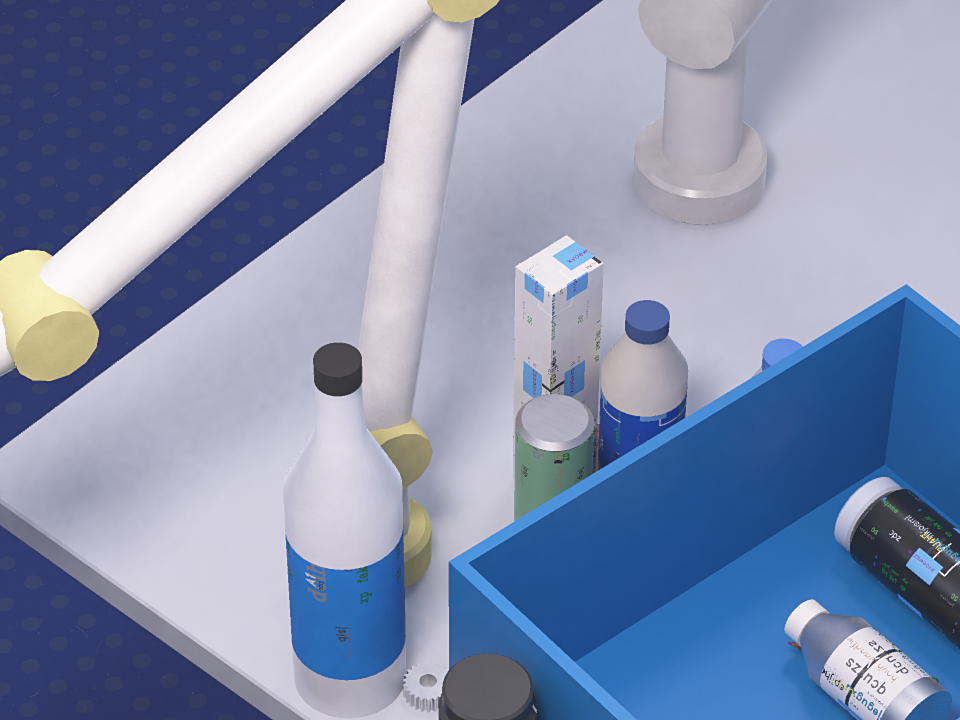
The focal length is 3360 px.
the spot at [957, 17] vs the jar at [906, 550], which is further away spot at [957, 17]
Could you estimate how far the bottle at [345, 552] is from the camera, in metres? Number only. 2.12
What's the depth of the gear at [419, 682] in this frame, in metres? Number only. 2.24
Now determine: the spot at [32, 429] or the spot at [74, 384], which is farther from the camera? spot at [74, 384]
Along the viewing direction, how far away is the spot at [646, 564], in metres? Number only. 2.26
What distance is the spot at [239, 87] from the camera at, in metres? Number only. 3.96
